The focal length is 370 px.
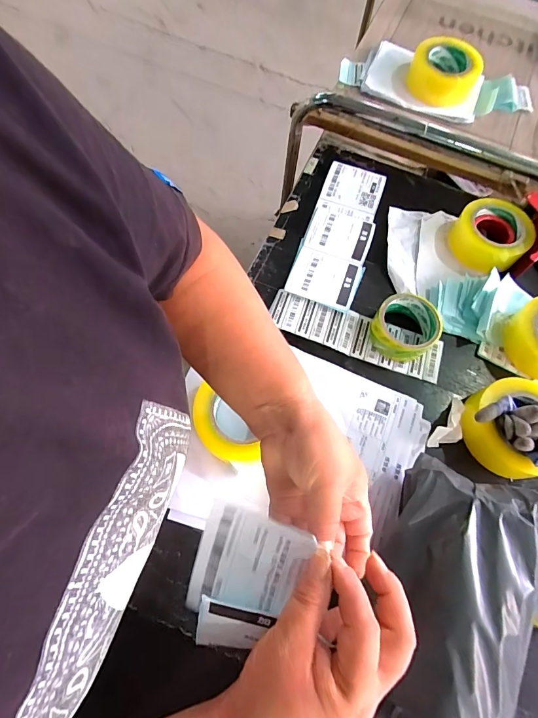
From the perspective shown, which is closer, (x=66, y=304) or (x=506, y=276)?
(x=66, y=304)

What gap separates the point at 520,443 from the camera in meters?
0.446

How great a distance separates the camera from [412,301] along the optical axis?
21.44 inches

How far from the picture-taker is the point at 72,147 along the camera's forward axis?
158mm

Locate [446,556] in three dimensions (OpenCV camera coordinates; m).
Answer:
(0.173, 0.192, 0.364)

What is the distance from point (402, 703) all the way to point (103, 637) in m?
0.277

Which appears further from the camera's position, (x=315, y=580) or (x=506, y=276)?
(x=506, y=276)

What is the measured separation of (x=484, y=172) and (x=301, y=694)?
2.632 ft

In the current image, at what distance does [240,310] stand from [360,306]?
32.1 cm

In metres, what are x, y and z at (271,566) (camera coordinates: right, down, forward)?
(0.002, 0.150, 0.270)

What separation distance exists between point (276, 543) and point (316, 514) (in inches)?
1.43

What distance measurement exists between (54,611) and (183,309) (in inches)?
8.58

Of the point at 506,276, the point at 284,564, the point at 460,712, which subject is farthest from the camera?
the point at 506,276

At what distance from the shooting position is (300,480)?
10.81 inches

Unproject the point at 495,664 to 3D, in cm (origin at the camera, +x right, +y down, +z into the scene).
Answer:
(19.6, 26.5, 32.4)

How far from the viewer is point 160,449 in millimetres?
240

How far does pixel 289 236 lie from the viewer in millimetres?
626

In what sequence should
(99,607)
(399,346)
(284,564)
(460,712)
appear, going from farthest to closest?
1. (399,346)
2. (460,712)
3. (284,564)
4. (99,607)

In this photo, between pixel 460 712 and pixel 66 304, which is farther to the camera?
pixel 460 712

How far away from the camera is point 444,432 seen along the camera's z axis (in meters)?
0.476

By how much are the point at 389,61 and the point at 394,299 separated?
1.844ft

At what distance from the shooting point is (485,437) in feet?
1.590

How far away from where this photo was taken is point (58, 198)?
0.157m
